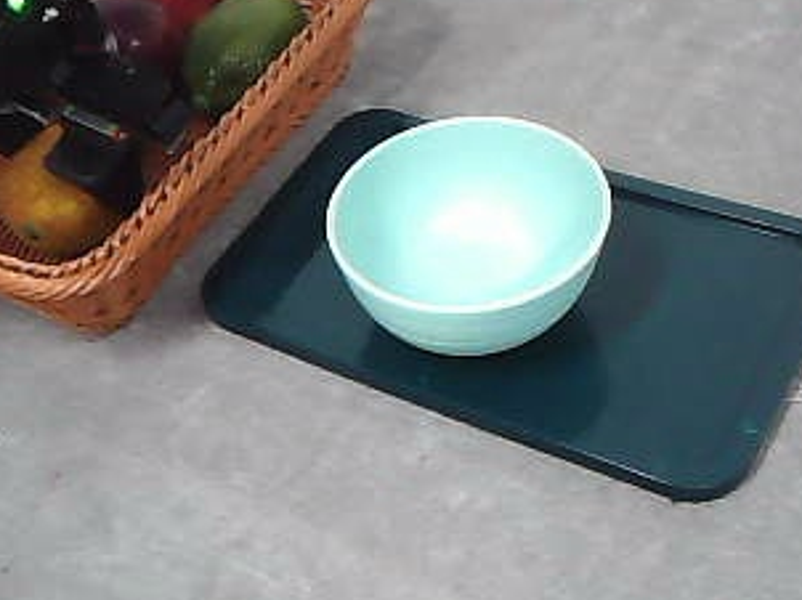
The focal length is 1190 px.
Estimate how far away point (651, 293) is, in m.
0.539
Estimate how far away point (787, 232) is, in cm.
54.7
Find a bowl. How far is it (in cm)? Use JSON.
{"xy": [471, 224], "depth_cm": 55.9}
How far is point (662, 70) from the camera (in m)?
0.635
